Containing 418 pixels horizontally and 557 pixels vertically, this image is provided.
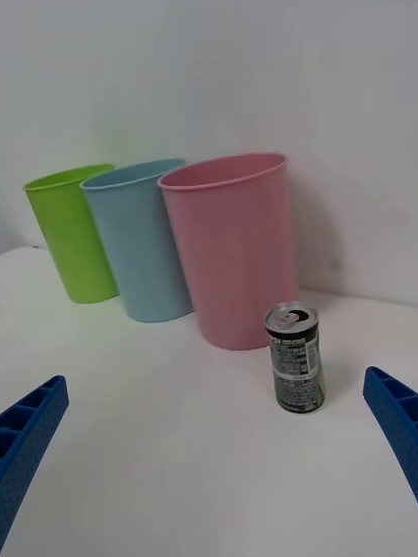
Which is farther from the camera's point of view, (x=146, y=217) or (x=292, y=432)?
(x=146, y=217)

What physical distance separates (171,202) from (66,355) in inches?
11.37

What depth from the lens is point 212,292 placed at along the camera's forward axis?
49.9cm

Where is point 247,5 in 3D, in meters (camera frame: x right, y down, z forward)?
(0.048, -0.341, 0.486)

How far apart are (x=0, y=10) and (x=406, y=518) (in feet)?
3.281

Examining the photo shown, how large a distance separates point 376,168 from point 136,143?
0.414 m

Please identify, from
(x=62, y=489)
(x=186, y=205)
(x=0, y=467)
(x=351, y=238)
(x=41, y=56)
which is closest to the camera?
(x=0, y=467)

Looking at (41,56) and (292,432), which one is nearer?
(292,432)

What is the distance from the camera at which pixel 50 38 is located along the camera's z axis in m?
0.710

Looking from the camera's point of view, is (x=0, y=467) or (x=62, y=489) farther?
(x=62, y=489)

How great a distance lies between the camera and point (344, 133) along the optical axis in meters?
0.491

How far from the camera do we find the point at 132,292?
61.8 cm

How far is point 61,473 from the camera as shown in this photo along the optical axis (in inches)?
15.62

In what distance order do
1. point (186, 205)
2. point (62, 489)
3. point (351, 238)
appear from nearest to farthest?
point (62, 489) → point (186, 205) → point (351, 238)

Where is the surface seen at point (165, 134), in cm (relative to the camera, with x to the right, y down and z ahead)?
(-7.3, -23.9, 65.9)

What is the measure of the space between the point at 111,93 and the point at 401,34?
468 mm

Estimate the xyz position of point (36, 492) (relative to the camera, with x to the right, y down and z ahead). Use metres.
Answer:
(-0.164, 0.203, 0.382)

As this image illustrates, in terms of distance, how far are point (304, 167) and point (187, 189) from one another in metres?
0.195

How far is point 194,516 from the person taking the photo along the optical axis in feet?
1.080

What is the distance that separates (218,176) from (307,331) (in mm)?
291

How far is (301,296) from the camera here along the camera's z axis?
24.49 inches

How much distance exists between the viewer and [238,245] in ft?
1.512

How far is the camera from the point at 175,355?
540 millimetres
